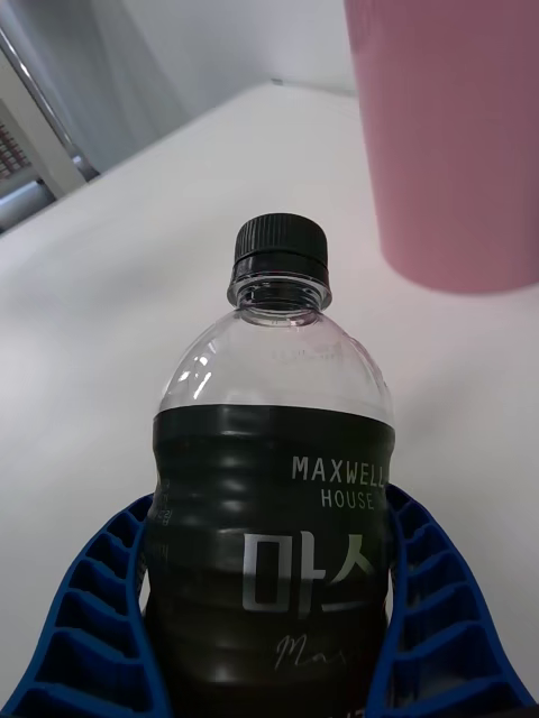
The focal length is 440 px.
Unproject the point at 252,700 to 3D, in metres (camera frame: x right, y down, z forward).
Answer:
(-0.002, 0.065, 0.084)

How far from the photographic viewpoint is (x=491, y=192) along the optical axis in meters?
0.249

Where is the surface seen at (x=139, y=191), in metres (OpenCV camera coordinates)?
(-0.172, -0.237, 0.606)

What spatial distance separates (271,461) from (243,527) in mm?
15

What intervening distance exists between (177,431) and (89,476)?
24.2 centimetres

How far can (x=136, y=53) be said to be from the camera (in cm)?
108.9

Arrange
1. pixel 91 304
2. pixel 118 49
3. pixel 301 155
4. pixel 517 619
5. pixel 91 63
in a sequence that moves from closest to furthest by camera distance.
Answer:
pixel 517 619 < pixel 91 304 < pixel 301 155 < pixel 118 49 < pixel 91 63

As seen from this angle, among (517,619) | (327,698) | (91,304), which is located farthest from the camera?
(91,304)

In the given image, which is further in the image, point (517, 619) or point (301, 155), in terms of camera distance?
point (301, 155)

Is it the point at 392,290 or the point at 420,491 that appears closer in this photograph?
the point at 420,491

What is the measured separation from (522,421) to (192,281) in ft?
0.995

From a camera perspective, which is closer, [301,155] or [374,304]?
[374,304]

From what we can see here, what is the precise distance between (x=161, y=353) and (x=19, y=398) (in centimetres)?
13.9

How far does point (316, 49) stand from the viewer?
59.3 cm

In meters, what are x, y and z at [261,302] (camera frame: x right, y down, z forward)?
(-0.001, -0.016, 0.121)

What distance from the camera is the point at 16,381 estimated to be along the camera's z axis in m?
0.409

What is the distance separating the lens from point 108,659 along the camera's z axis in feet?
0.260

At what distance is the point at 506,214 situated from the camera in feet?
0.851

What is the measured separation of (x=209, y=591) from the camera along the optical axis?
0.293ft

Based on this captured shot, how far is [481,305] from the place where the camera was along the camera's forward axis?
11.98 inches

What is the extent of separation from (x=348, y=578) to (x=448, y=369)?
0.706ft

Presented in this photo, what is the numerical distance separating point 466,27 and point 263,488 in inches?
8.67

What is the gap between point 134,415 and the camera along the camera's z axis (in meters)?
0.337
